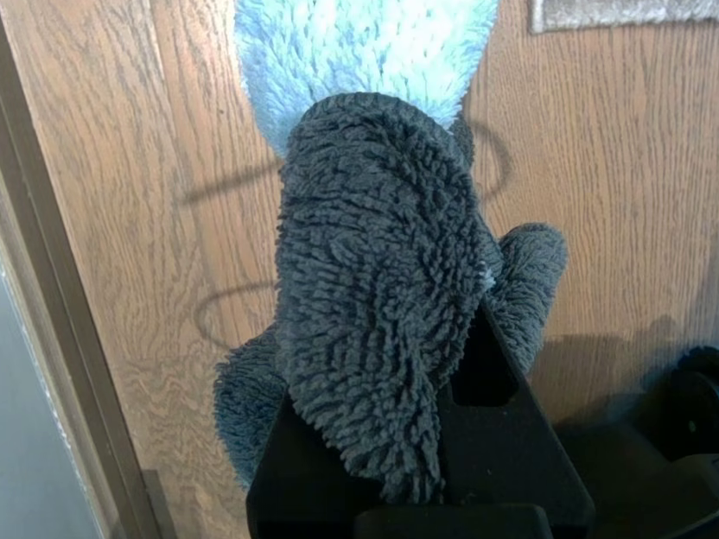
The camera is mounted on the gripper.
Q1. Who's farther from the camera here, the point at 692,58 or the point at 234,303?
Options: the point at 234,303 | the point at 692,58
A1. the point at 234,303

Q2. What is the depth value of the point at 21,110?
Options: 24.4 inches | 17.1 inches | 12.0 inches | 8.4 inches
A2. 17.1 inches

Q3. What distance separates the point at 96,56 from the camera?
Options: 17.0 inches | 8.2 inches
A3. 17.0 inches

Q4. Give me the depth of the point at 187,457.
Options: 35.2 inches | 23.8 inches | 52.2 inches | 77.3 inches
A4. 23.8 inches

Q5. Calculate the distance from the point at 96,56 to the point at 21,110.
Options: 5.0 inches | 2.9 inches | 1.7 inches
A5. 2.9 inches

Q6. From the point at 47,123, how far is the point at 692,58?
Options: 41.7 inches | 20.3 inches | 176.0 inches | 85.6 inches
A6. 20.3 inches

Q7. Please report the distance between the lens and the point at 199,322.
Options: 21.1 inches | 30.2 inches | 14.7 inches
A7. 21.1 inches

Q8. From the camera, how far is the point at 47,123?
Options: 17.7 inches | 9.0 inches
A8. 17.7 inches

